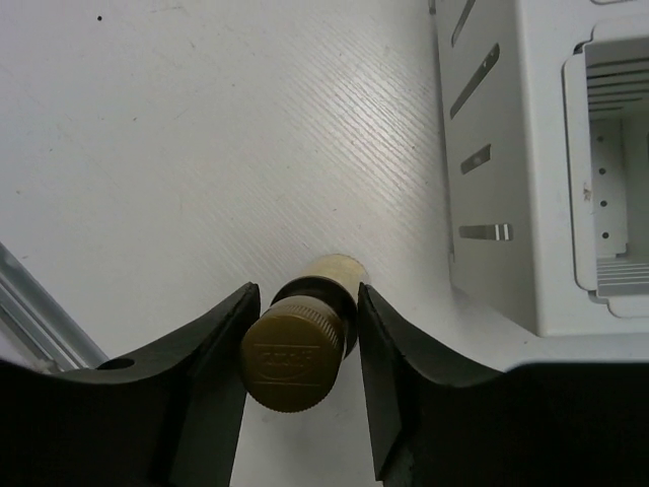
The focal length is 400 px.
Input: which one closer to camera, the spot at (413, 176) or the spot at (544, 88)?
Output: spot at (544, 88)
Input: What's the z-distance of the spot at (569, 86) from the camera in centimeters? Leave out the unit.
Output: 11
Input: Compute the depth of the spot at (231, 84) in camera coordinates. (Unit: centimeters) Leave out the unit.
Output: 26
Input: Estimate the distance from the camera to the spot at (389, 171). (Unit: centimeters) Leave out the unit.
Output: 25
